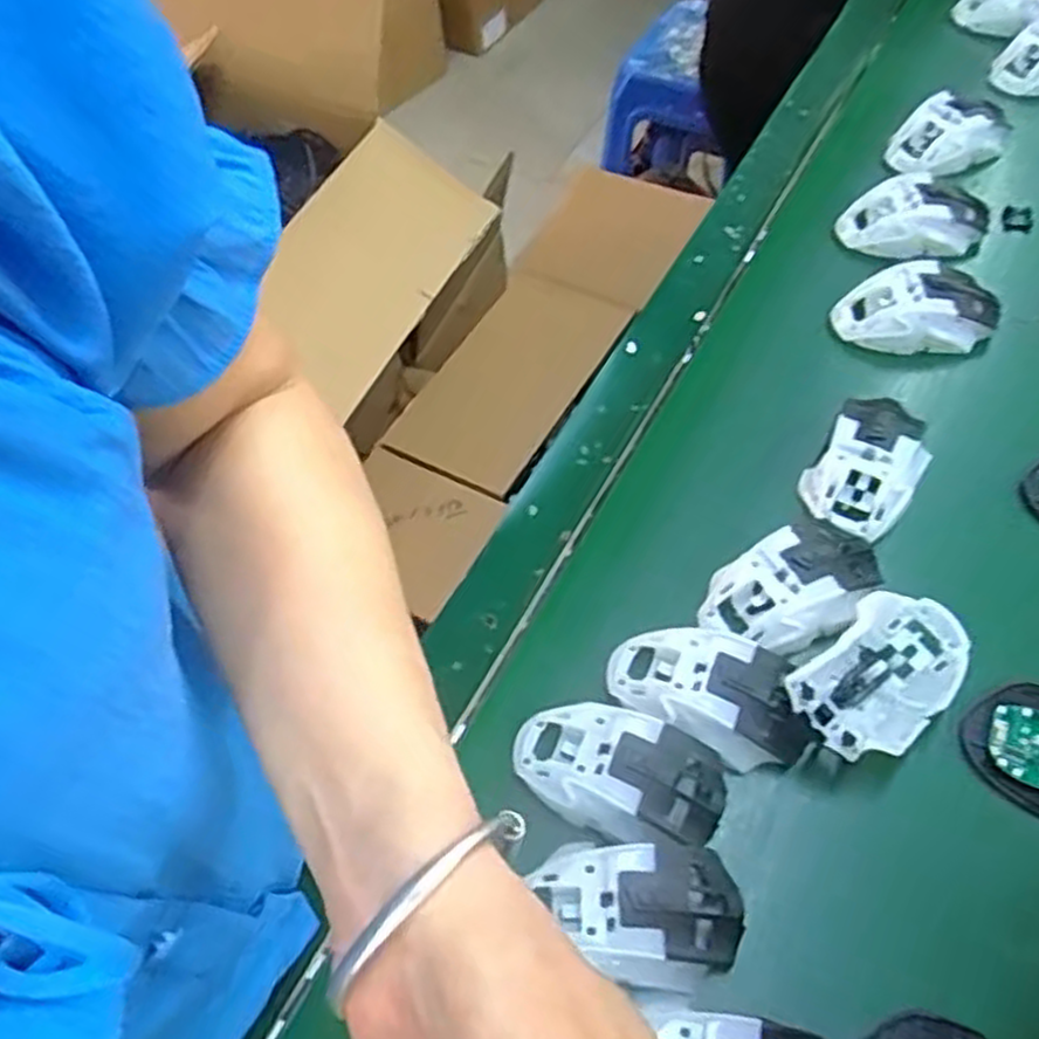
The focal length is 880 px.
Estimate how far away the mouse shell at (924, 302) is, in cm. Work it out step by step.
Edges: (828, 314), (1001, 311)
True size ≈ 12.7 cm
Size in the image = √((1001 - 828)² + (314 - 311)²) = 173 px
Distance from the camera = focal length × true size / size in the image = 880 × 12.7 / 173 = 64.6 cm
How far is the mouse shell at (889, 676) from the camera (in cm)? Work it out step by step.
Edges: (952, 613), (823, 745)
True size ≈ 10.4 cm
Size in the image = √((952 - 823)² + (745 - 613)²) = 185 px
Distance from the camera = focal length × true size / size in the image = 880 × 10.4 / 185 = 49.5 cm
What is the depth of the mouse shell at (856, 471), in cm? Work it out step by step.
Edges: (899, 404), (826, 523)
True size ≈ 9.2 cm
Size in the image = √((899 - 826)² + (523 - 404)²) = 140 px
Distance from the camera = focal length × true size / size in the image = 880 × 9.2 / 140 = 57.8 cm
